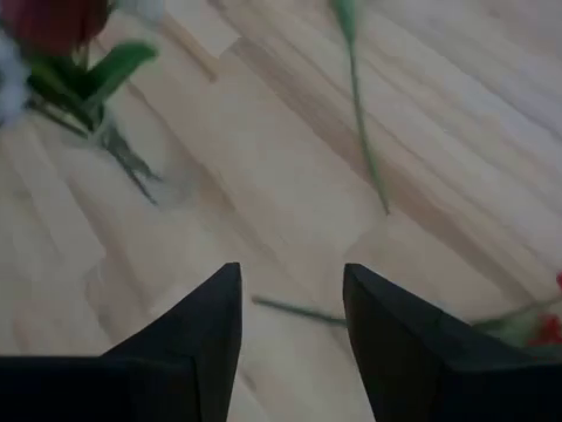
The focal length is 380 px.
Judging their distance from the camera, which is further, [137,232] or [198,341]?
[137,232]

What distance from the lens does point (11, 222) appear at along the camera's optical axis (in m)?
0.440

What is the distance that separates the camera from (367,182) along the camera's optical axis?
1.208 feet

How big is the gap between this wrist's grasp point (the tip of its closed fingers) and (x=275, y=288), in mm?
252

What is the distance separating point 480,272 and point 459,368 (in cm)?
30.5

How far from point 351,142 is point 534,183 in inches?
6.31

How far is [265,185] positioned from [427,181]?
0.154m

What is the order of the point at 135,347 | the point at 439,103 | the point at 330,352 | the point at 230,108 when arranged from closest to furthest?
1. the point at 135,347
2. the point at 330,352
3. the point at 439,103
4. the point at 230,108

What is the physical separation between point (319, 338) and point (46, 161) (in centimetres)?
38.6

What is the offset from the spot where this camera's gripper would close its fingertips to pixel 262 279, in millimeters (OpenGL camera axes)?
(-22, -46, -251)

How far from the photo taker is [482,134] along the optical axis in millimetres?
359

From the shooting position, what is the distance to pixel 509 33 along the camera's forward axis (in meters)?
0.382

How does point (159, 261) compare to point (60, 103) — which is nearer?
point (60, 103)

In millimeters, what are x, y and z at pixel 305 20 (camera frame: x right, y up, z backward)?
(27, 216, -436)

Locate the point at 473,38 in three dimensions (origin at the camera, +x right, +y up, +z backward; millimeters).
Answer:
(191, 171, -389)

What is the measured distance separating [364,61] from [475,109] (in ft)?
0.392

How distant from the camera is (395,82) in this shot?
15.43 inches

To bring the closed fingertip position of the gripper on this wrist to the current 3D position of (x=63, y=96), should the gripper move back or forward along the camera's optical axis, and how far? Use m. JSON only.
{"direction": "forward", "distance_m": 0.126}

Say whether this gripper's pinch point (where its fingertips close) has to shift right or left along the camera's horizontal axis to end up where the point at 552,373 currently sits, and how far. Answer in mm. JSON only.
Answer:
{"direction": "right", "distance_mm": 24}

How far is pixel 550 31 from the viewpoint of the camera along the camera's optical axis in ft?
1.229

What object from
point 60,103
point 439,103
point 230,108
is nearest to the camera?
point 60,103

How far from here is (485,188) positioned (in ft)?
1.133

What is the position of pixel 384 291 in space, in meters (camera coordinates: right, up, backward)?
(0.023, -0.018, -0.087)

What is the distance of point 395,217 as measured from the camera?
1.160ft

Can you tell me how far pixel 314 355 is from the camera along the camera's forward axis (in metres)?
0.333

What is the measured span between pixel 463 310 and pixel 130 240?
325 millimetres

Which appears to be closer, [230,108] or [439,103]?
[439,103]
